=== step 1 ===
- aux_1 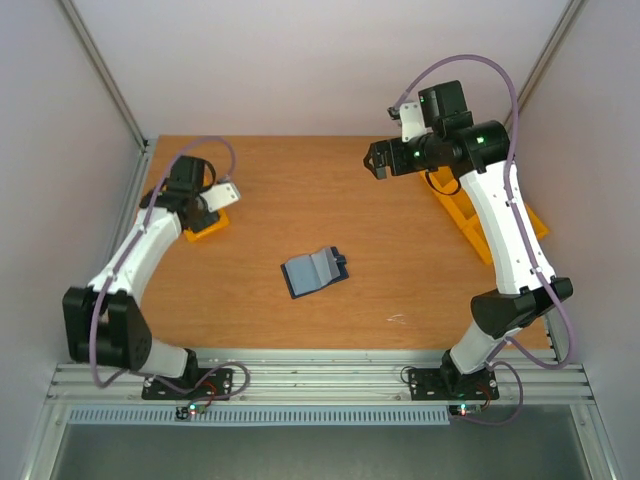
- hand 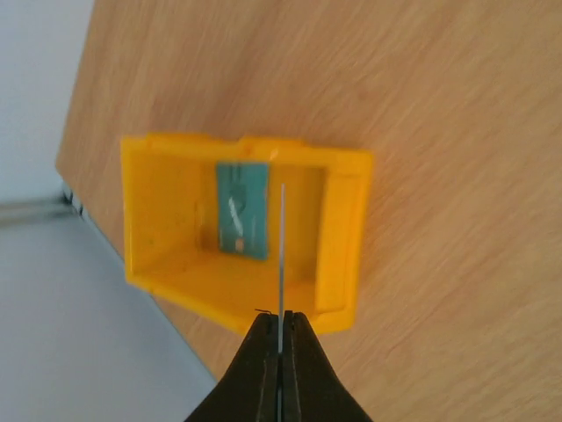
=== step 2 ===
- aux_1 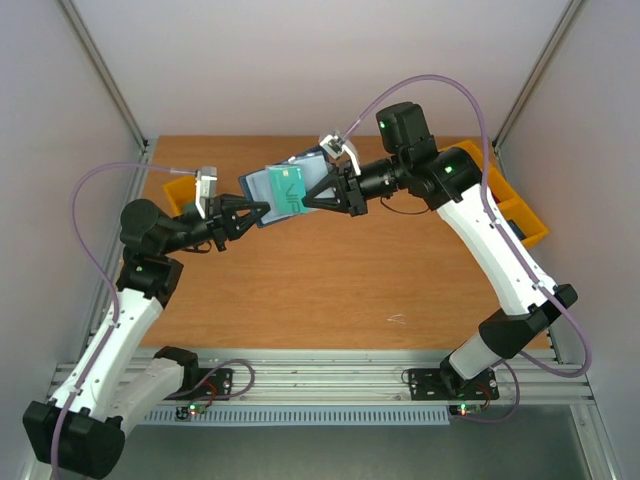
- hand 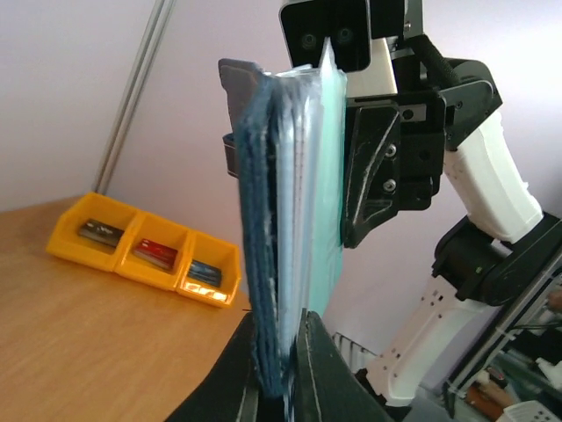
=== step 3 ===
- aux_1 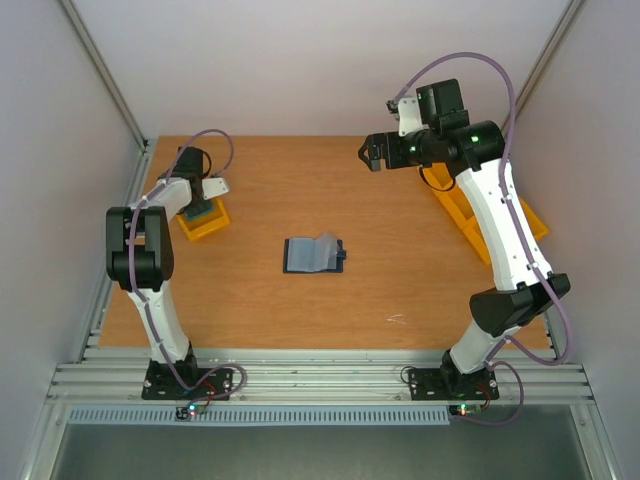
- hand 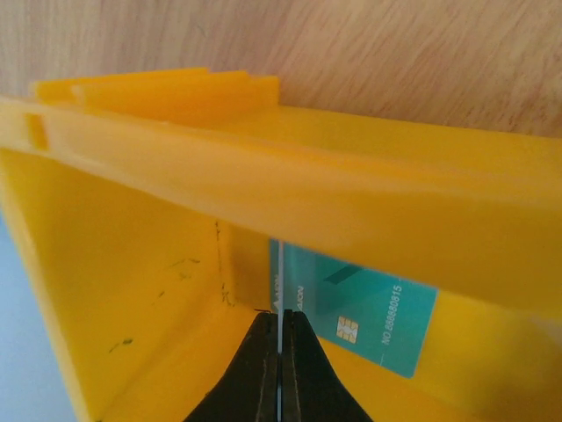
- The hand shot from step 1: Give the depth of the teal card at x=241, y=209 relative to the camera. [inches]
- 11.9 inches
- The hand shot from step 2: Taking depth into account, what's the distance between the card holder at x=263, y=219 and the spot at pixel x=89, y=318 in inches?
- 23.8 inches
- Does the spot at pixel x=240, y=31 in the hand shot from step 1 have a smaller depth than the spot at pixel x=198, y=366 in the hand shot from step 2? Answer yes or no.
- yes
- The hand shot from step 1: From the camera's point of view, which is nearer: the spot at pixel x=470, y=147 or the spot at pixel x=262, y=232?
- the spot at pixel x=470, y=147
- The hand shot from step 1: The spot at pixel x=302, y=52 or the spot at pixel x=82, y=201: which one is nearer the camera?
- the spot at pixel x=302, y=52
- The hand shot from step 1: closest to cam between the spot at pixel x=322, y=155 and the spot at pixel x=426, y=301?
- the spot at pixel x=322, y=155
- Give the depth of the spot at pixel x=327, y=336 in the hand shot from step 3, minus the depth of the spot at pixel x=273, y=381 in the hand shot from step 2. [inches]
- 2.9 inches
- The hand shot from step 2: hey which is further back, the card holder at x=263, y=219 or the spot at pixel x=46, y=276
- the spot at pixel x=46, y=276
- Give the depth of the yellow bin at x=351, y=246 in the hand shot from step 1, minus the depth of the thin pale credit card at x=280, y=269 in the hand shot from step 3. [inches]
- 3.1 inches
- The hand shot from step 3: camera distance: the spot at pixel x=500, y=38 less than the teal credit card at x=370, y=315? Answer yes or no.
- yes
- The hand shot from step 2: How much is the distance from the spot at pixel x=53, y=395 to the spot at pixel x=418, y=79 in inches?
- 21.3 inches
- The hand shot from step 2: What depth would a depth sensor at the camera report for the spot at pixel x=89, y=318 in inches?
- 21.9 inches
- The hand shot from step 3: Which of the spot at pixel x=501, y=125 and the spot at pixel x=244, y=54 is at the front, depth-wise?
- the spot at pixel x=501, y=125
